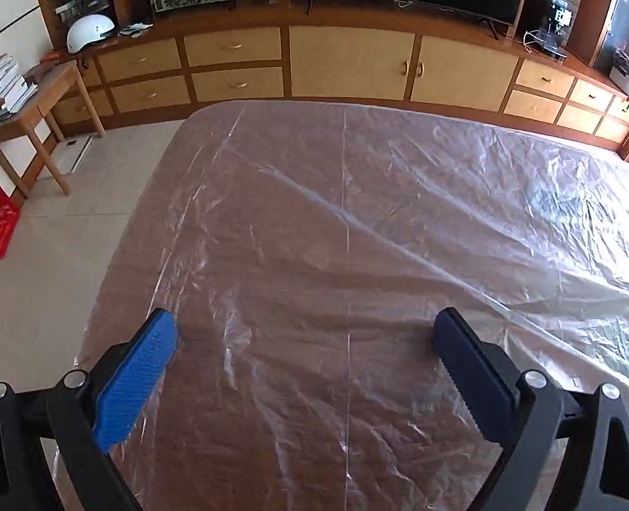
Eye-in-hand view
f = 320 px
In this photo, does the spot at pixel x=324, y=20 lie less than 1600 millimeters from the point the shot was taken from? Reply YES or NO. YES.
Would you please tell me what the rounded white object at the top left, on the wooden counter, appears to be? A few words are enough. A white helmet
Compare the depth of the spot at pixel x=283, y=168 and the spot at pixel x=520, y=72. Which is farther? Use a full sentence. In terms of distance to the camera, between the spot at pixel x=283, y=168 and the spot at pixel x=520, y=72 the larger belongs to the spot at pixel x=520, y=72.
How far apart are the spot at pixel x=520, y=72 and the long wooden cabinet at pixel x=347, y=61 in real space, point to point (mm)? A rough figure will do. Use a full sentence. A straight line from the spot at pixel x=520, y=72 to the long wooden cabinet at pixel x=347, y=61 would be 912 millimeters long.
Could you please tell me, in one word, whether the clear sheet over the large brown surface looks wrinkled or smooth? Wrinkled
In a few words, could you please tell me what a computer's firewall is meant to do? Block unwanted network traffic
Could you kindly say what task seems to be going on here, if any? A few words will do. None clear; the gripper is empty
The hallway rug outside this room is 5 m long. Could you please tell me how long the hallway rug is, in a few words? 5 m
